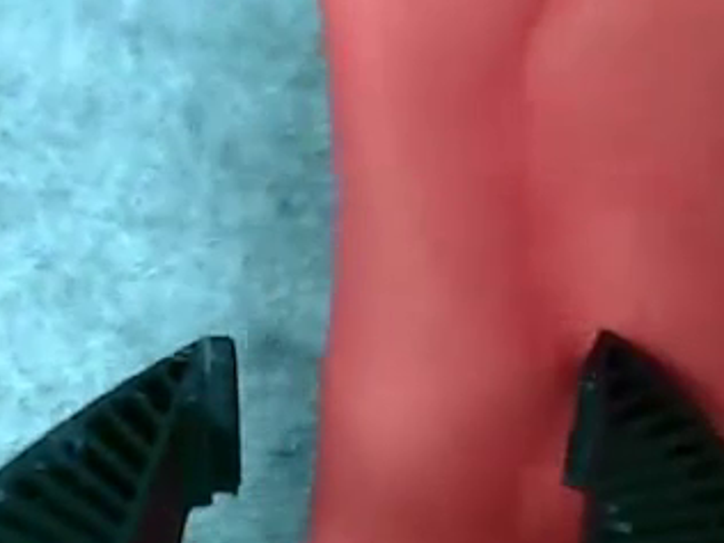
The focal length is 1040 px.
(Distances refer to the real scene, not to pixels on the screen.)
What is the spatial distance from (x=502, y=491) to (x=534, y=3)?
0.062 m

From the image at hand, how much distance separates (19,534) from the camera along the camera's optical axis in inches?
3.70

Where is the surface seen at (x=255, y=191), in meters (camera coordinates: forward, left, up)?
(0.127, 0.013, 0.010)

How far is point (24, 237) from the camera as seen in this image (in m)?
0.127

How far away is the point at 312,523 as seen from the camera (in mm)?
140

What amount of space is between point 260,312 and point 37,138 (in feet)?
0.117

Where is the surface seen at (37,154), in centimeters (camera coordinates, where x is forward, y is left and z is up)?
(12.2, 3.9, 1.4)

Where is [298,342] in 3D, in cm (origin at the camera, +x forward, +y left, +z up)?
(13.5, 0.8, -0.9)

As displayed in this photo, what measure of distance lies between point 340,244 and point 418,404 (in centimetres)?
2.3

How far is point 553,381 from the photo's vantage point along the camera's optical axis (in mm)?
135

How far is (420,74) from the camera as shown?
0.116 metres

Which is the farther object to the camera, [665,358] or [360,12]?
[665,358]

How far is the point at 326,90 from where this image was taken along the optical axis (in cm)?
12.3

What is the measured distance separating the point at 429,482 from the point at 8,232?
62mm

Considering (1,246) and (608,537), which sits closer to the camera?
(608,537)

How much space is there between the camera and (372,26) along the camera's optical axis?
0.112 metres

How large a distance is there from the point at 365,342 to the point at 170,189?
0.031 meters

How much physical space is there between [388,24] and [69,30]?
0.121 feet

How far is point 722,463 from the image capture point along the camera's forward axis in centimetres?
10.9

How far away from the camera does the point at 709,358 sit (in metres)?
0.137
